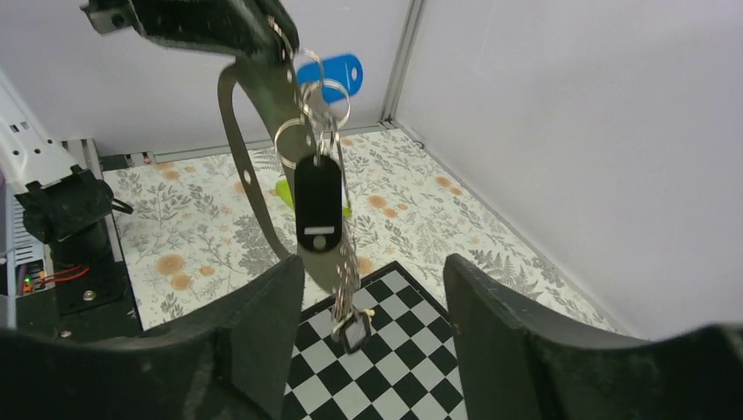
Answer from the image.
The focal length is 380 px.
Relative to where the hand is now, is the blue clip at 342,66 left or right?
The side of the gripper that the blue clip at 342,66 is on is the left.
